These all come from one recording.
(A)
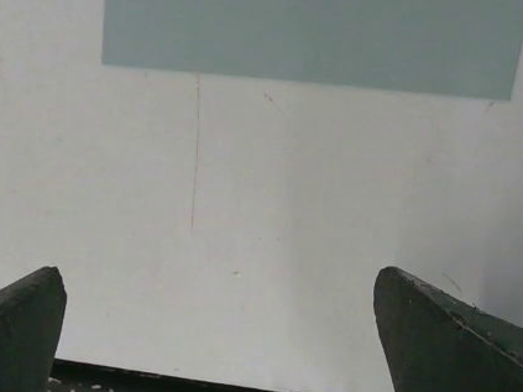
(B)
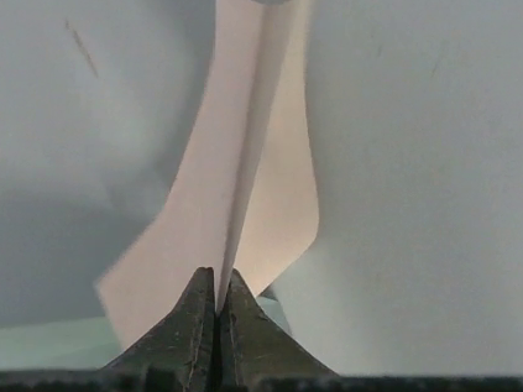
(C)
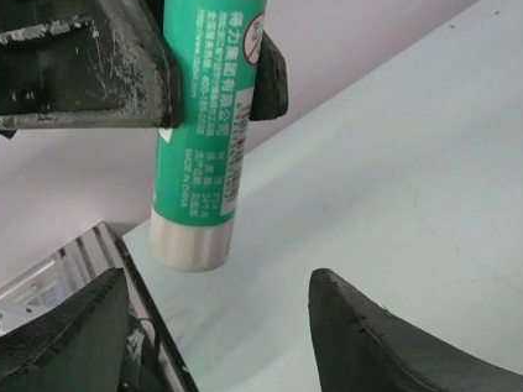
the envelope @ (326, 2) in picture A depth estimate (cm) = 27.8
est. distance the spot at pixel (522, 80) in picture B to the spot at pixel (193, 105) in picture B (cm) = 11.0
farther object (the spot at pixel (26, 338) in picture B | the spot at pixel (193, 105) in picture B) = spot at pixel (26, 338) in picture B
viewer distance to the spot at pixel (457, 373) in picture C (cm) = 7.8
